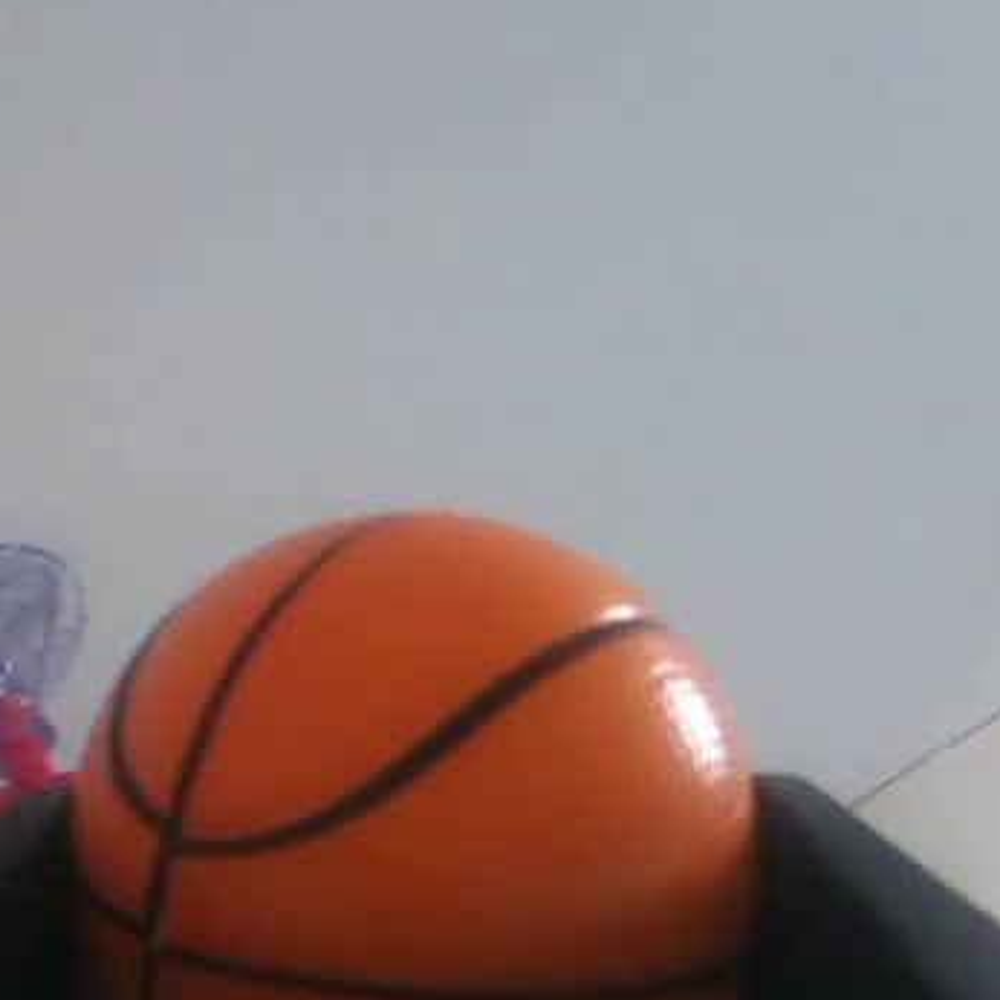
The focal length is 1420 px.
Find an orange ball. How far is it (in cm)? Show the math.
Location: (417, 799)
Opposite edges: (85, 884), (750, 884)
Apparent size = 750 - 85 = 665 px
Actual size: about 5.0 cm
Depth = focal length * actual size / apparent size = 1420 * 5.0 / 665 = 10.7 cm
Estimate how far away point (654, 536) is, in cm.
33.2
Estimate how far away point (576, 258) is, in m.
0.242
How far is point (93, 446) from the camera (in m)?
0.189
